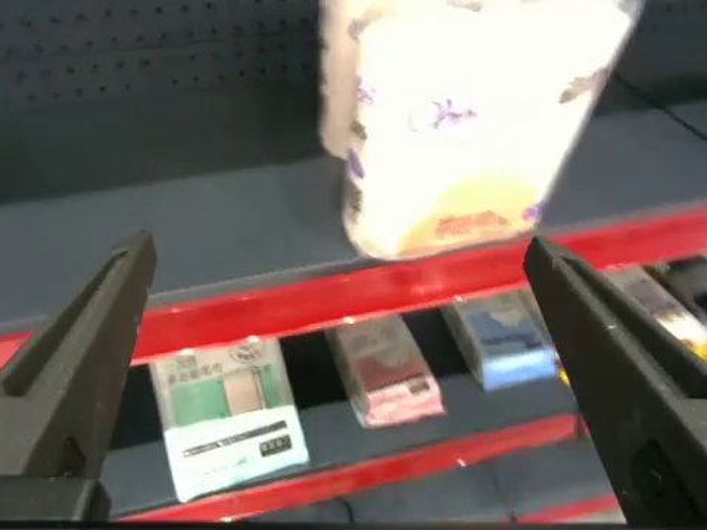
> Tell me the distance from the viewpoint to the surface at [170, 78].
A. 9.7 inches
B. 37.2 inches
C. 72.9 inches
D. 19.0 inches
D.
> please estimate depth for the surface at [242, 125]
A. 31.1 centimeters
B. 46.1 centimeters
B.
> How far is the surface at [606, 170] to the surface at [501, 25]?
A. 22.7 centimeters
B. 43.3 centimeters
A.
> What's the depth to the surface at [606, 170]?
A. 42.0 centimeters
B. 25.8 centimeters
A.
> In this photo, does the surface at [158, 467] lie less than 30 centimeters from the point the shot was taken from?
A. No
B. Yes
A.
